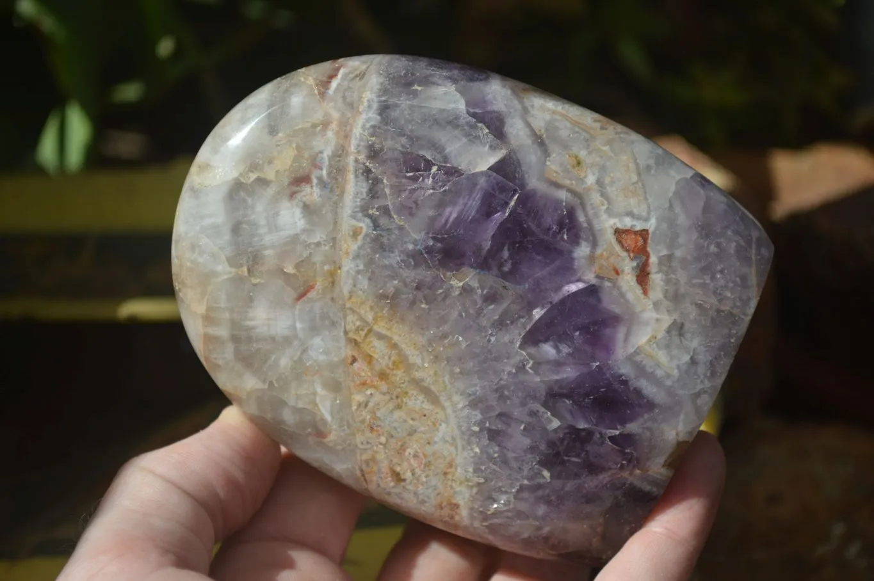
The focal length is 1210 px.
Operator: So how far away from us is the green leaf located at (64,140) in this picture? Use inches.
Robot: 25.3
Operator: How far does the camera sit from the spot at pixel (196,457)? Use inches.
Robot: 17.1
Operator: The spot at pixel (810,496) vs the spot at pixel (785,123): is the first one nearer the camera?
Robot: Yes.
